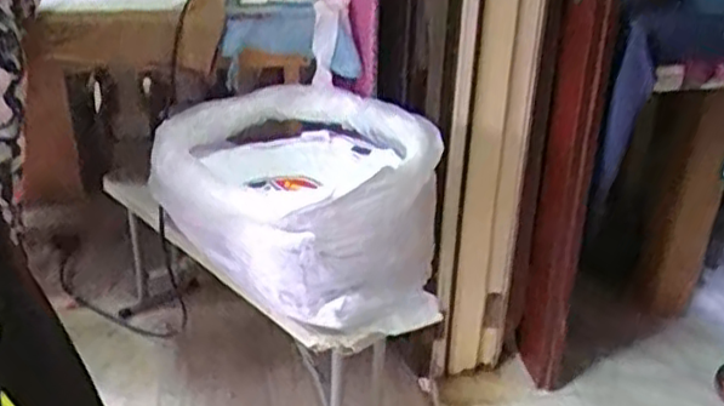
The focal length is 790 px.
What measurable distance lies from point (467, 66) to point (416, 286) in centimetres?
38.8

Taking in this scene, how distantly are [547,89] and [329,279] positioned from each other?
0.585 m

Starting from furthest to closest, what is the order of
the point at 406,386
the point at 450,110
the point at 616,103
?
1. the point at 406,386
2. the point at 450,110
3. the point at 616,103

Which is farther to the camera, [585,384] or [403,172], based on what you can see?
[585,384]

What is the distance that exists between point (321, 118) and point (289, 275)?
16.15 inches

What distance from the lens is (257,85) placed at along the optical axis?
1599 mm

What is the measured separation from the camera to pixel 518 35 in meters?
1.271

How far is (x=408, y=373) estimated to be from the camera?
1.765 metres

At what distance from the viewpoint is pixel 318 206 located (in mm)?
1246

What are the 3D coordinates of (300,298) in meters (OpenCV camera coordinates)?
(-0.099, 0.153, 1.264)

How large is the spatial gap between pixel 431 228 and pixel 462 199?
5.57 inches

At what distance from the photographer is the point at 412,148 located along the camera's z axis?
1.378 meters

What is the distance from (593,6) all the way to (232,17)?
2.416 feet

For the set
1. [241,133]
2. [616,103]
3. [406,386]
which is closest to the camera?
[616,103]

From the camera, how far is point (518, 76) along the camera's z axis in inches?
51.67

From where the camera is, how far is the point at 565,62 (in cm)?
135.4

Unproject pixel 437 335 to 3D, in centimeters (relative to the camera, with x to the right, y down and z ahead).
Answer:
(16.2, 28.4, 170.2)

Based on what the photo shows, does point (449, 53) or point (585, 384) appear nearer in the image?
point (449, 53)

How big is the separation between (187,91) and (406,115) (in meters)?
0.492

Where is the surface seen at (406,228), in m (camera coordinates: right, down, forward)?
(0.075, 0.043, 1.330)

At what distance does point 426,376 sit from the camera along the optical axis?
1737 mm

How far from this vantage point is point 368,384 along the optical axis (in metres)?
1.482

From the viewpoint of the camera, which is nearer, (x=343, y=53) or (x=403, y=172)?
(x=403, y=172)
